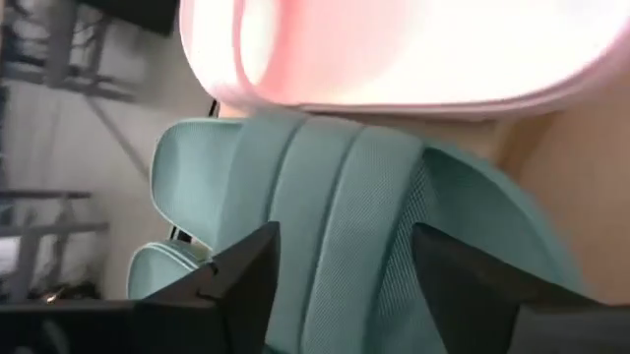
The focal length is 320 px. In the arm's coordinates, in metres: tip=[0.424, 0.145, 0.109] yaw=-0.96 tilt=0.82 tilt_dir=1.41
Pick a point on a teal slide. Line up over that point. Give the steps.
Teal slide: at (394, 216)
Spot straight below the gripper: (350, 235)
Offset right in the image ≈ 0.016 m
Offset up in the image ≈ 0.005 m
Image right, in the arm's axes = (cos(yaw), sin(yaw)) = (cos(-0.96), sin(-0.96)) = (0.574, -0.819)
Image up, in the arm's axes = (-sin(yaw), cos(yaw)) = (0.819, 0.574)
Move = offset right × image right + offset up × image up = 0.016 × (0.574, -0.819) + 0.005 × (0.819, 0.574) = (0.013, -0.010) m
Target = tip + move = (0.424, 0.145) + (0.013, -0.010) = (0.437, 0.135) m
Distance to move = √(0.013² + (-0.010)²) = 0.016 m
Already lined up (within 0.02 m)? 0.016 < 0.02, so yes
